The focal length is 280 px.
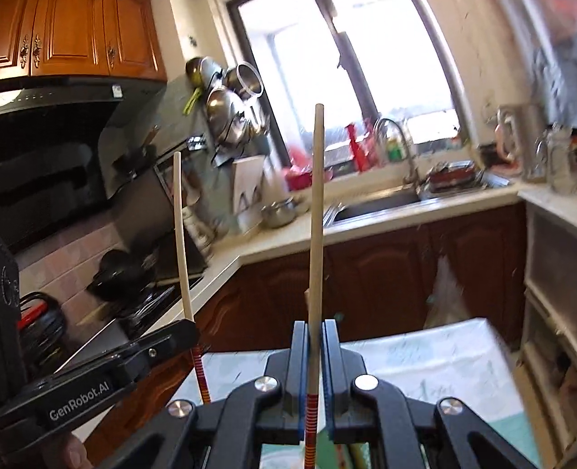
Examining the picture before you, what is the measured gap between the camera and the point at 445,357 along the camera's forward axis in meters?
0.376

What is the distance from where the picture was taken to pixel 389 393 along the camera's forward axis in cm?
6.9

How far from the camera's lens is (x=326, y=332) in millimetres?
109

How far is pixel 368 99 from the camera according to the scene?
1.354 m

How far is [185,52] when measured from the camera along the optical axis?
1.057 m

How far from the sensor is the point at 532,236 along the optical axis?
64.1 centimetres

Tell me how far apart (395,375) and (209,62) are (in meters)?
1.366

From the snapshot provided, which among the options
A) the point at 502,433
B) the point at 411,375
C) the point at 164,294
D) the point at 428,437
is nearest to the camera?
the point at 428,437

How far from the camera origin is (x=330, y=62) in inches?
53.20

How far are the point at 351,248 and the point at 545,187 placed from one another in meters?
0.732

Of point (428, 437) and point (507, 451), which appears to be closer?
point (507, 451)

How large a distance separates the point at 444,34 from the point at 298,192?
1181mm

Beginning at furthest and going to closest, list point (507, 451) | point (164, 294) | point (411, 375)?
point (164, 294)
point (411, 375)
point (507, 451)

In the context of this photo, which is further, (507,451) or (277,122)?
(277,122)

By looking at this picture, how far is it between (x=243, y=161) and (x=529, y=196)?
1.082 metres

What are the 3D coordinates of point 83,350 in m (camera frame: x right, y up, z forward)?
(-0.470, -0.244, 0.459)

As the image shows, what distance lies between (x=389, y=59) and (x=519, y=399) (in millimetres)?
1594

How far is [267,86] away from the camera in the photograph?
144.7cm

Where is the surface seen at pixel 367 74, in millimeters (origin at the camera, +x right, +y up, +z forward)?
(413, 898, 1320)

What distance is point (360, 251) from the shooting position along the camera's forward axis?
36.38 inches

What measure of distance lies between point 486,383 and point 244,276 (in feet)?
3.002

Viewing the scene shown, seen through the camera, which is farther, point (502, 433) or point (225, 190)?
point (225, 190)

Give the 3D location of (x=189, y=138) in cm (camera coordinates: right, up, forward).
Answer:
(-40.2, 39.0, 103.0)
